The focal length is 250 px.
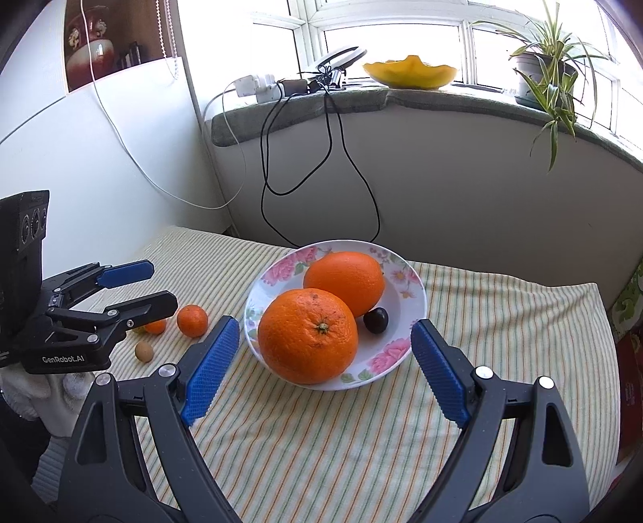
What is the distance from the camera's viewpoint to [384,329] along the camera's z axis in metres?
0.218

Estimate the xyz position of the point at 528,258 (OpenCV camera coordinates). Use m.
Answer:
(0.439, 0.009, 0.394)

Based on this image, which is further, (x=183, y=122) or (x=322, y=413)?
(x=183, y=122)

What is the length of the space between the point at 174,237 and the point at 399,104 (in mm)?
490

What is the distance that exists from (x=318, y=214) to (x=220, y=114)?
0.340m

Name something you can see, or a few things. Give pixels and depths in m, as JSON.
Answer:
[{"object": "floral plate", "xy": [414, 290], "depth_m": 0.229}, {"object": "small brown fruit", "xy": [144, 351], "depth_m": 0.222}, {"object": "dark plum", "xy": [375, 320], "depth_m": 0.217}, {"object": "tangerine", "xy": [193, 320], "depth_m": 0.242}]

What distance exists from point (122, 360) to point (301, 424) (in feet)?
0.844

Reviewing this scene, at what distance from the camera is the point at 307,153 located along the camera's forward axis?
46.1 centimetres

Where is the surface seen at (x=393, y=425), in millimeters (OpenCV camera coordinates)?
(57, 138, 158)

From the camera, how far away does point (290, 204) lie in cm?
56.3

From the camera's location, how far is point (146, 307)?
0.420ft

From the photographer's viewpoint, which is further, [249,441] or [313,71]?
[313,71]

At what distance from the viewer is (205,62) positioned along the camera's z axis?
0.444m

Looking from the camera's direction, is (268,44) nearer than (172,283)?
No

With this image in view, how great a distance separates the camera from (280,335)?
0.510ft

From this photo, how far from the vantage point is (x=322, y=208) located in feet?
1.762

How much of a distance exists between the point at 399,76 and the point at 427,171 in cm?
17.8

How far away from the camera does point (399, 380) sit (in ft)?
0.622
